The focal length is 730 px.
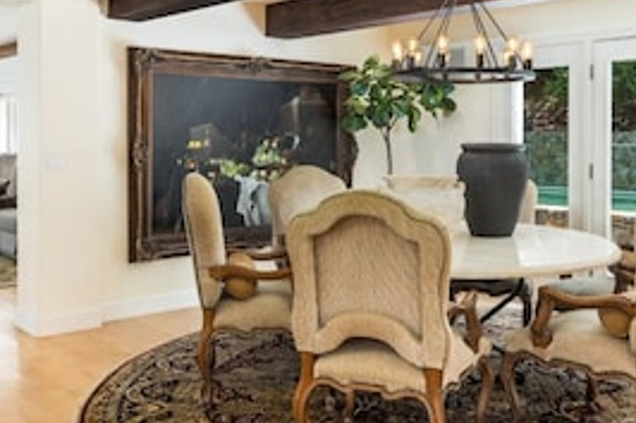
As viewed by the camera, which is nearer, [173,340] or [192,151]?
[173,340]

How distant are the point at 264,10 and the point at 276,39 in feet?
0.84

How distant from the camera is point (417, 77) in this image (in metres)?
3.61

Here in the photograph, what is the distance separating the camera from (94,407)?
357 centimetres

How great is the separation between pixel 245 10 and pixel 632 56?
3001 millimetres

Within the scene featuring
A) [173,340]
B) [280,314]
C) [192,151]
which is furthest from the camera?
[192,151]

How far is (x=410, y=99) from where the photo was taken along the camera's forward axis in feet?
19.5

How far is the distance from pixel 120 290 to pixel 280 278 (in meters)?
2.34

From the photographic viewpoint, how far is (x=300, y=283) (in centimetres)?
280

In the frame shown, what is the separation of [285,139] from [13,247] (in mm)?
3382

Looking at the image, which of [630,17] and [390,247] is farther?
[630,17]

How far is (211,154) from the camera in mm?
5816

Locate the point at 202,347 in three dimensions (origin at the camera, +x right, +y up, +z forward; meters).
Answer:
(-0.55, -0.65, 3.57)

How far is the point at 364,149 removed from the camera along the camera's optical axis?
6780mm

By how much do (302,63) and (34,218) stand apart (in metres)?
2.54

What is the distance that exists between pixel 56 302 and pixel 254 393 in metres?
1.89

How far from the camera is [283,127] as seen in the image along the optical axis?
20.3 ft

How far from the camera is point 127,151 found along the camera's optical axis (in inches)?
211

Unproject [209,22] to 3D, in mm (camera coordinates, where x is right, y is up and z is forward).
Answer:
(-850, 1496, 5722)

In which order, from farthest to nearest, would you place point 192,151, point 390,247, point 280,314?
point 192,151 > point 280,314 > point 390,247

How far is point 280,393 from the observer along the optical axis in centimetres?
375

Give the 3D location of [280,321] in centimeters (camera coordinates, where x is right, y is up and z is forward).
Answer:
(-17, -51, 351)

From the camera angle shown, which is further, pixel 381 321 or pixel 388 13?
pixel 388 13
